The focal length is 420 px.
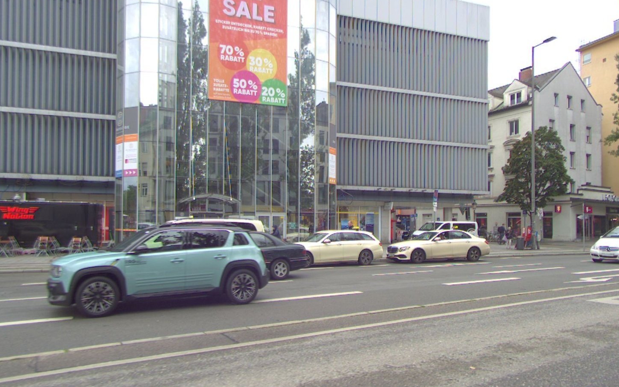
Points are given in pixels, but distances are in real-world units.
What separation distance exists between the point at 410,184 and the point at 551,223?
2001cm

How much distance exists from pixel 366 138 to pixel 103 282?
30.3 m

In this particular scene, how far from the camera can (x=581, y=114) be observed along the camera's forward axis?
5407 cm

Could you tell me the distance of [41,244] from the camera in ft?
67.8

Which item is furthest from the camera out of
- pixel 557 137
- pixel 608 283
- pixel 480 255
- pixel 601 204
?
pixel 601 204

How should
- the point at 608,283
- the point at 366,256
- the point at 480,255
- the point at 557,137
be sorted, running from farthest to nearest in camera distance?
the point at 557,137 → the point at 480,255 → the point at 366,256 → the point at 608,283

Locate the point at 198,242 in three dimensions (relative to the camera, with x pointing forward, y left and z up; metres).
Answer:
(8.62, 2.32, -0.98)

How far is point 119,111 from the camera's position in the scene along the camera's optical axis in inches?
931

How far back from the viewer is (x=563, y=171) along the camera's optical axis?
52018 millimetres

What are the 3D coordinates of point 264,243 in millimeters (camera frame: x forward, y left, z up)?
(8621, 950, -999)

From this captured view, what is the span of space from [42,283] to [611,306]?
1253cm

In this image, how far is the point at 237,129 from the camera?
25139mm

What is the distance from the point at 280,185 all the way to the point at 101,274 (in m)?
60.8

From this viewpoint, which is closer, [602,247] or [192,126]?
[602,247]

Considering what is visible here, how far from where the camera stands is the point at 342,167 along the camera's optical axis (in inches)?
1366

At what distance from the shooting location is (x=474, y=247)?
20.0 metres

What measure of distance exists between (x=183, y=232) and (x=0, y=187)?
24.8m

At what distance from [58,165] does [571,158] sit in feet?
179

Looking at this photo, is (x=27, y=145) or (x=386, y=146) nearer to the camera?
(x=27, y=145)

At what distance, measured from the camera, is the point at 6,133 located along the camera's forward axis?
25327 millimetres

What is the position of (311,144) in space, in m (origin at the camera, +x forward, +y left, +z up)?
(26.68, -0.06, 2.94)

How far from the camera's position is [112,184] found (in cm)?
2813

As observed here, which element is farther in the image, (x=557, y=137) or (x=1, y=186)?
(x=557, y=137)
